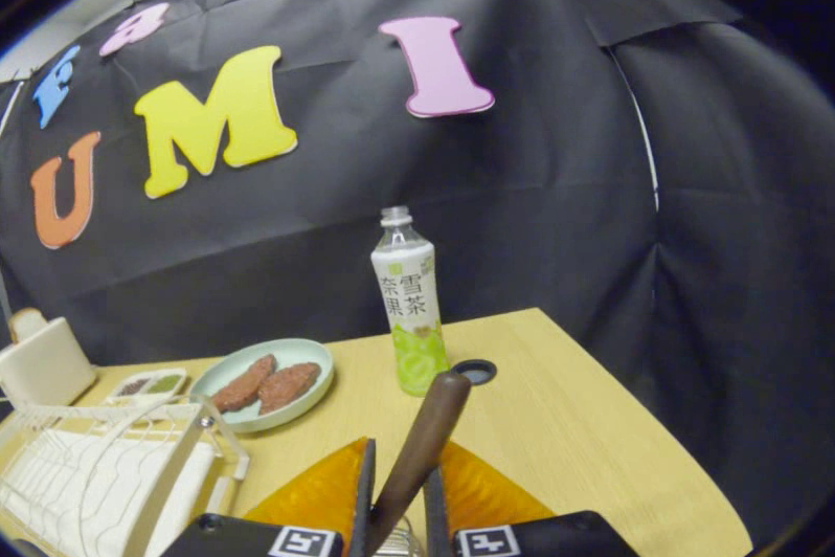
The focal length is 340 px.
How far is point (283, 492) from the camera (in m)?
0.094
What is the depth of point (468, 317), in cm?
60.5
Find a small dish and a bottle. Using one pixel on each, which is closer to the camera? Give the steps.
Small dish: at (291, 349), depth ≈ 49.4 cm
Bottle: at (403, 254), depth ≈ 29.0 cm
Compare the depths: 29.0 < 49.4
Closer to the camera: bottle
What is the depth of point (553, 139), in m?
0.510
